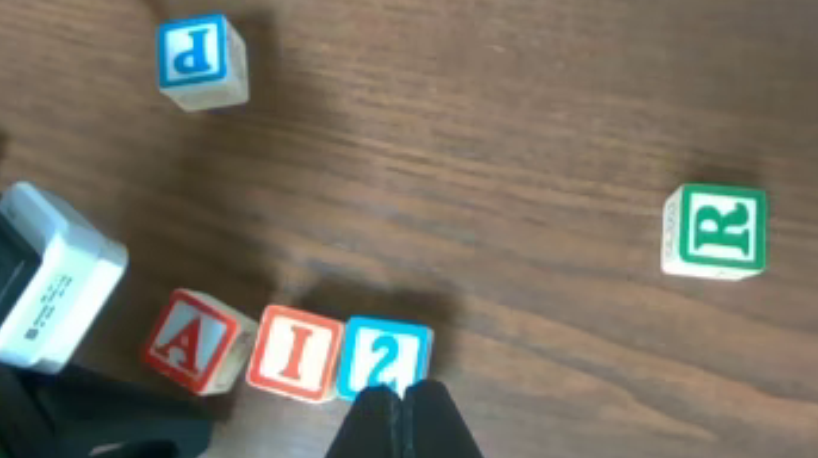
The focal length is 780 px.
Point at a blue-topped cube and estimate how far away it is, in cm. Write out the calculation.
Location: (385, 356)
Endpoints: (341, 355), (425, 369)
Size in pixels = √((425 − 341)² + (369 − 355)²) = 85 px
True size ≈ 3.1 cm
Depth = focal length × true size ÷ size in pixels = 780 × 3.1 ÷ 85 = 28.4 cm
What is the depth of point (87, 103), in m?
0.354
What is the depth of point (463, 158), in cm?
32.5
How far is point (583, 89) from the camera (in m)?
0.326
